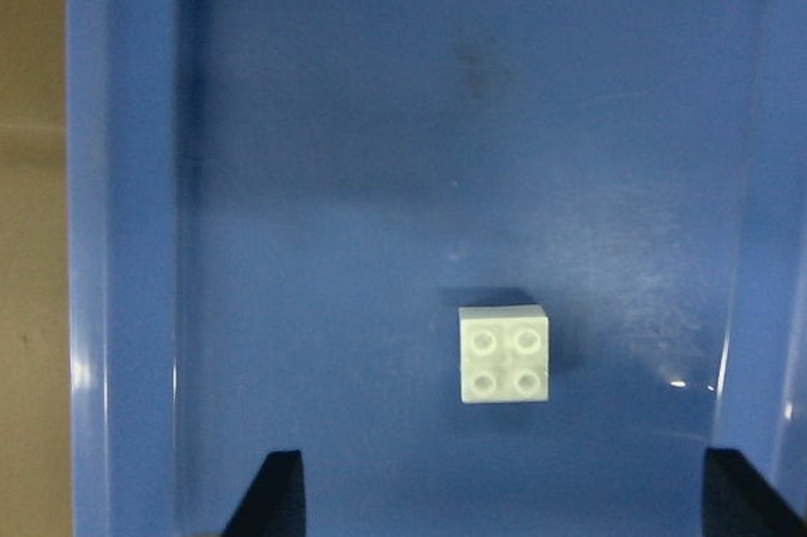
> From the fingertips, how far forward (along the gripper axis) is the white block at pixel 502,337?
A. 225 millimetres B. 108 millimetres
B
